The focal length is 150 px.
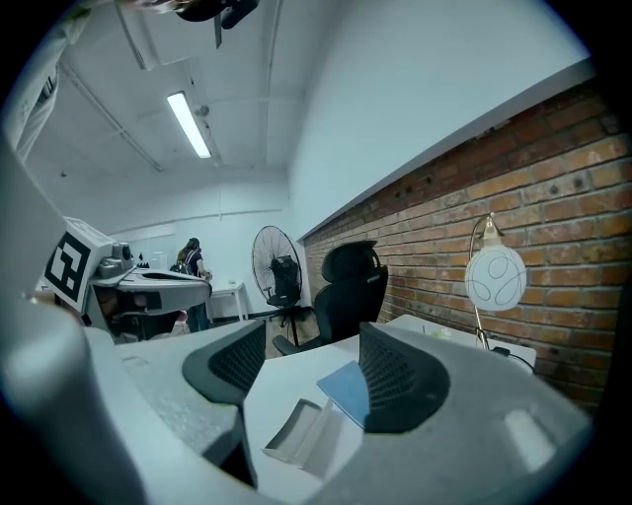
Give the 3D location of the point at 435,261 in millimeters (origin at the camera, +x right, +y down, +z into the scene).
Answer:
(532, 48, 550)

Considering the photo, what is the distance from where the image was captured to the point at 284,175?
3.055 metres

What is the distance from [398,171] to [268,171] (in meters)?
3.098

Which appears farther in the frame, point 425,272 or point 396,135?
point 425,272

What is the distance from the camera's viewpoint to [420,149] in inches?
16.08

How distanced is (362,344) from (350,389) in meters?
0.383

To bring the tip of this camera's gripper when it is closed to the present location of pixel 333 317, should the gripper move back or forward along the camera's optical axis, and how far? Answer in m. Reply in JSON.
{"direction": "forward", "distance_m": 0.442}

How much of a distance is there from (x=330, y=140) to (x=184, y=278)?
1.290 m

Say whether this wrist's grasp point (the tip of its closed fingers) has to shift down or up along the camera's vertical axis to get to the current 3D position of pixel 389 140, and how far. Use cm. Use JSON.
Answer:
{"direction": "up", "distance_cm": 53.3}

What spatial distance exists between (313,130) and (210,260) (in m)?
2.827

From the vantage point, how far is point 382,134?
552 millimetres

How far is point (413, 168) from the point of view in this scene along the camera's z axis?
522 millimetres

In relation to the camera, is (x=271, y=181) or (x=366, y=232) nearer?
(x=366, y=232)

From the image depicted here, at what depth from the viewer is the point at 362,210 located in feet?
3.363

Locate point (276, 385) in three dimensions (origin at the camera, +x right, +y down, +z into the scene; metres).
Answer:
(-0.115, 0.408, 0.359)

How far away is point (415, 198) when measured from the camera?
0.614 m

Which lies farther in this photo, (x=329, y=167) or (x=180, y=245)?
(x=180, y=245)

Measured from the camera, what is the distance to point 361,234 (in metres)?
1.079

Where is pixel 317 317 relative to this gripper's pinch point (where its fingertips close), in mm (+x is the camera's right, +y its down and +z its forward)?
(20, 197, 433)

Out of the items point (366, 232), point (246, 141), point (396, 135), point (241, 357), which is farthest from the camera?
point (246, 141)

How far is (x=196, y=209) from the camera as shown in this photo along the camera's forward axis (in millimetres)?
2581

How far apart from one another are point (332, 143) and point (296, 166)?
130.8 centimetres

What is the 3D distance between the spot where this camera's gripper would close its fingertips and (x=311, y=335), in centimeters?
214.5

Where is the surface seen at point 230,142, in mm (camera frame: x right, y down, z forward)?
(-1458, -1903, 2101)

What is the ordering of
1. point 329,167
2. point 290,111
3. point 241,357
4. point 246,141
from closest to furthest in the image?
point 241,357 < point 329,167 < point 290,111 < point 246,141

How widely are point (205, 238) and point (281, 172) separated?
2.114 meters

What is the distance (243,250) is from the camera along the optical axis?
2.814m
